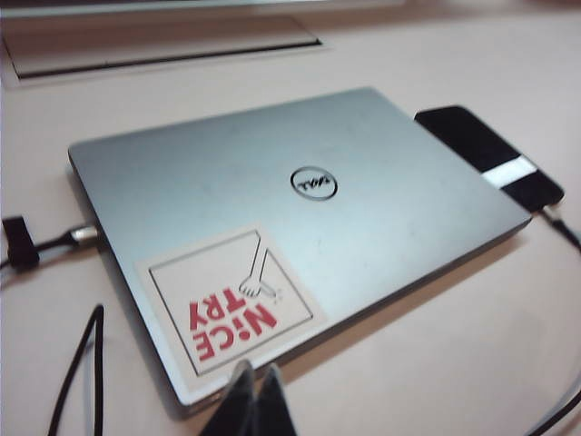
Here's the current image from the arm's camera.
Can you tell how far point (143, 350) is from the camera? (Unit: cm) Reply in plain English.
Its depth is about 24.5 cm.

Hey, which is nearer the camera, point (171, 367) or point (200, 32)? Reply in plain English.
Point (171, 367) is closest.

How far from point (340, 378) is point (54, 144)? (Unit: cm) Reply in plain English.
Estimated: 29.9 cm.

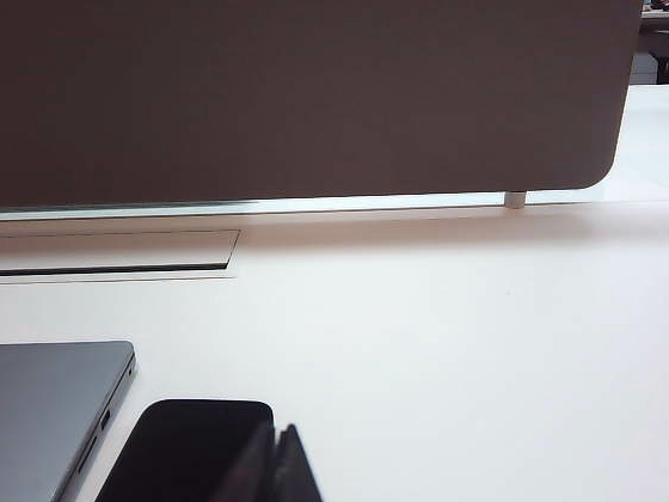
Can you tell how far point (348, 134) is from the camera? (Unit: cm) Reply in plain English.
Its depth is about 58.6 cm.

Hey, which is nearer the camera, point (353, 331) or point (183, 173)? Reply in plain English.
Point (353, 331) is closest.

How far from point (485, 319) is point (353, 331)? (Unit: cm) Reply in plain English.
Estimated: 10.6 cm.

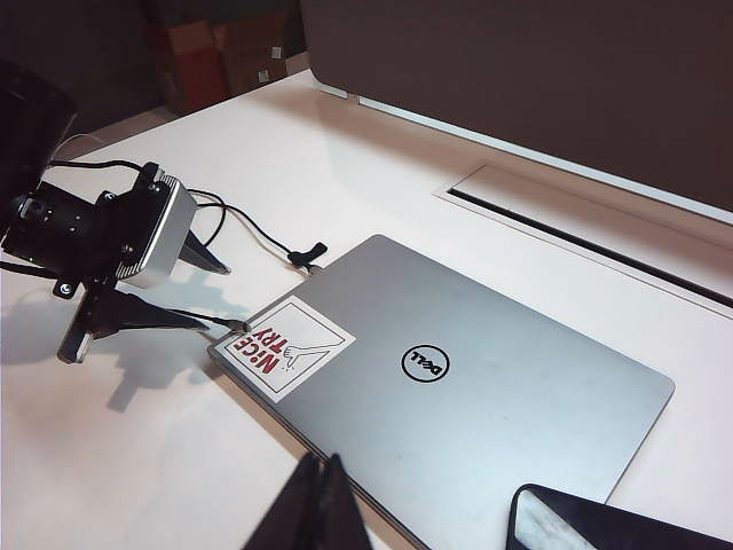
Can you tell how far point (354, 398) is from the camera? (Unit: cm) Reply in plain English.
Its depth is about 41.5 cm.

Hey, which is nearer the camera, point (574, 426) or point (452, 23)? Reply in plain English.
Point (574, 426) is closest.

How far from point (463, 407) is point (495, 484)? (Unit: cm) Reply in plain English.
Estimated: 6.4 cm.

